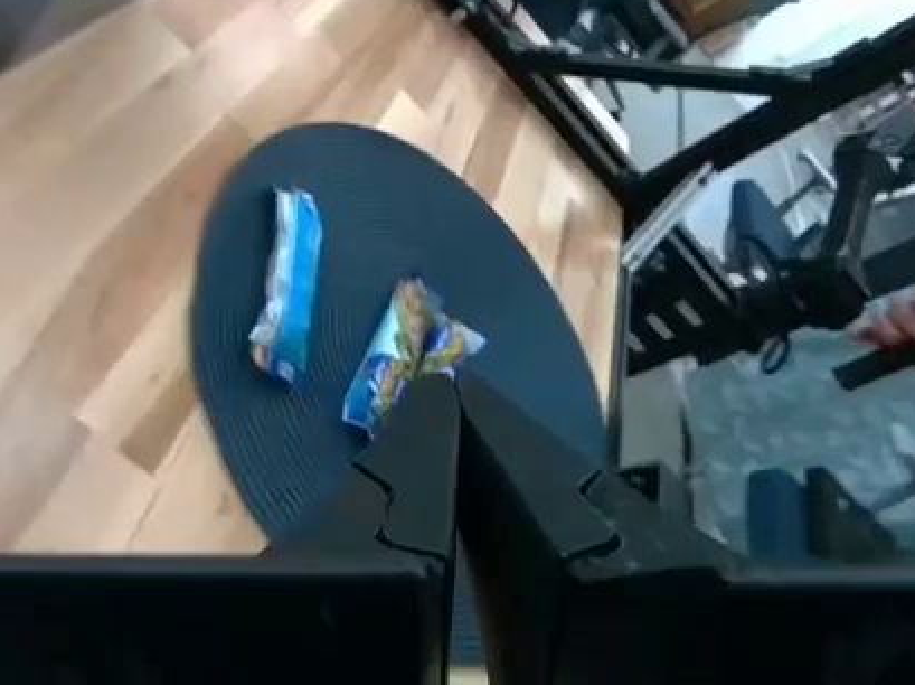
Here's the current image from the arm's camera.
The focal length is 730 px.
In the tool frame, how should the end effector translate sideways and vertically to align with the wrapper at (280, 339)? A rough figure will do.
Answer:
Left by 8 centimeters, then down by 11 centimeters.
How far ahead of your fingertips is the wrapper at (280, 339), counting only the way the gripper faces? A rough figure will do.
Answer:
27 centimeters.
